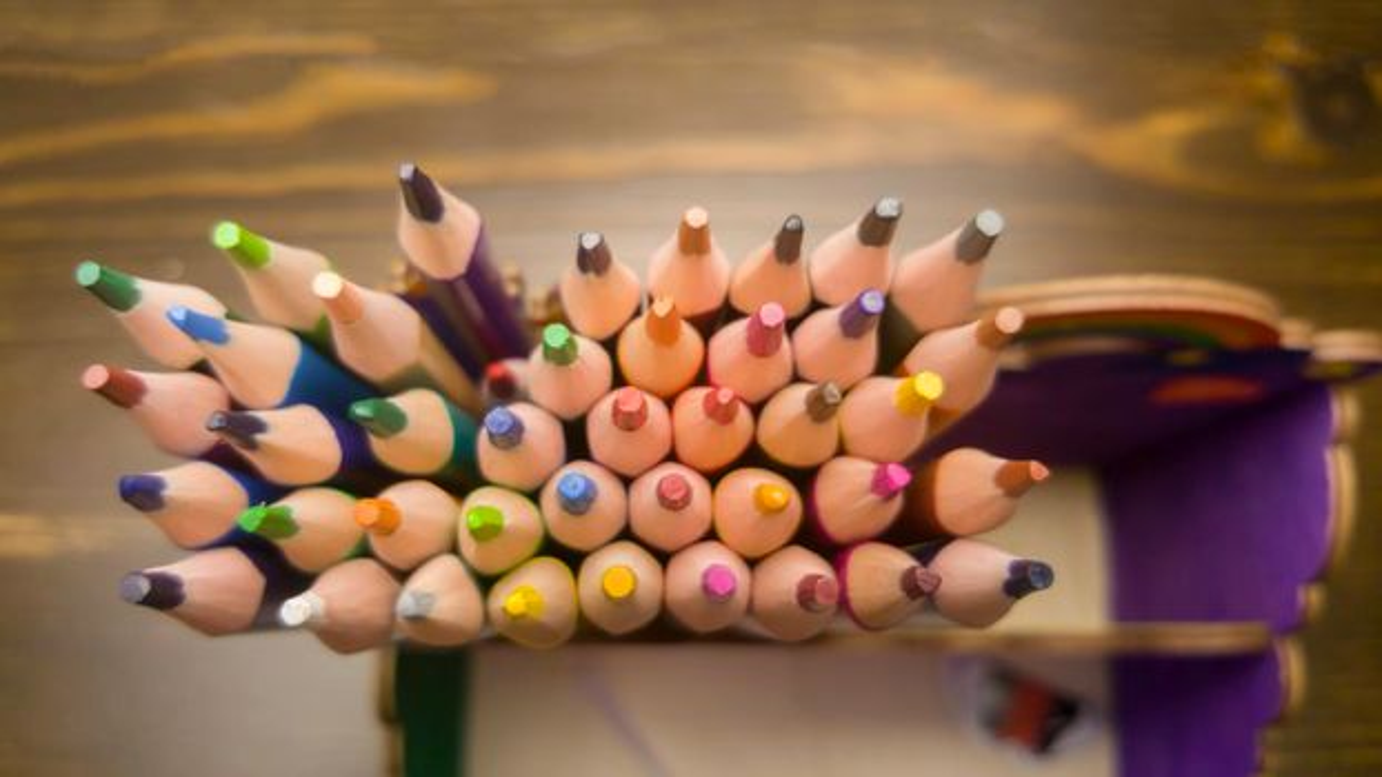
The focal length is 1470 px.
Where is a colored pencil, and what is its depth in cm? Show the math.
Position in the image: (269, 365)
Opposite edges: (169, 320), (363, 398)
Size in the image = √((363 - 169)² + (398 - 320)²) = 209 px
Real size ≈ 1.8 cm
Depth = focal length · real size / size in the image = 1470 · 1.8 / 209 = 12.7 cm
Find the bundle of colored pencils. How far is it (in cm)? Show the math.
Position in the image: (576, 438)
Opposite edges: (96, 391), (1036, 465)
Size in the image = √((1036 - 96)² + (465 - 391)²) = 943 px
Real size ≈ 8.1 cm
Depth = focal length · real size / size in the image = 1470 · 8.1 / 943 = 12.6 cm
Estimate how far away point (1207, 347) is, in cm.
14.5
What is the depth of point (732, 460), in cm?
13.0
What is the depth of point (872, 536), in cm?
13.0
